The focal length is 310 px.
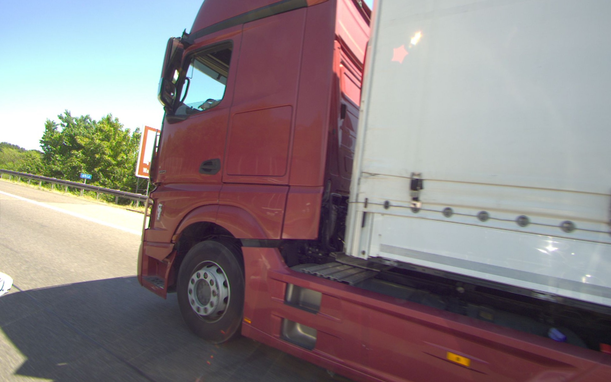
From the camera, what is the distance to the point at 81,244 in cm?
666

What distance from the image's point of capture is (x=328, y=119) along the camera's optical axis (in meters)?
2.45

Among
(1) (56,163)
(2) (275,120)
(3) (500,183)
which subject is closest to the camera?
(3) (500,183)

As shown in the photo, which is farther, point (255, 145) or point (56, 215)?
point (56, 215)

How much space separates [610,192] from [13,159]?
5066 cm

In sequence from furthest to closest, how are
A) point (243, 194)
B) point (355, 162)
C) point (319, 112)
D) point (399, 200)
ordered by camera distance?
point (243, 194) > point (319, 112) > point (355, 162) > point (399, 200)

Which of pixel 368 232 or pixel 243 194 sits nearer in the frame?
pixel 368 232

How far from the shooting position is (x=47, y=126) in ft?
101

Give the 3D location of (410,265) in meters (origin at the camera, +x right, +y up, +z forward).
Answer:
(1.22, -0.74, 3.70)

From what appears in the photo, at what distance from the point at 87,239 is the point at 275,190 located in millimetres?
6648

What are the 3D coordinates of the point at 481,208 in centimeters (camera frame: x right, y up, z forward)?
(104, -5, 187)

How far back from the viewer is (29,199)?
13.4 meters

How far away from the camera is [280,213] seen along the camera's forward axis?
264cm

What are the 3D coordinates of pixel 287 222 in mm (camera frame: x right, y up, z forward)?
(-164, -186, 2610)

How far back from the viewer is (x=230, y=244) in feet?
9.49

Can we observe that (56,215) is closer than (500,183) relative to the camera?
No

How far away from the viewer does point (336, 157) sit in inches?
95.1

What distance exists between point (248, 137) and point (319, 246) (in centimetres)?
121

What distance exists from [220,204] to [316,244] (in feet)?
3.71

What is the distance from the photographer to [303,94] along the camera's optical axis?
2.61 meters

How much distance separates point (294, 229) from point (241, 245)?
0.58 meters

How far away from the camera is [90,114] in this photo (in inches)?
1378

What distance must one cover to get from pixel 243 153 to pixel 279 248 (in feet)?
3.61
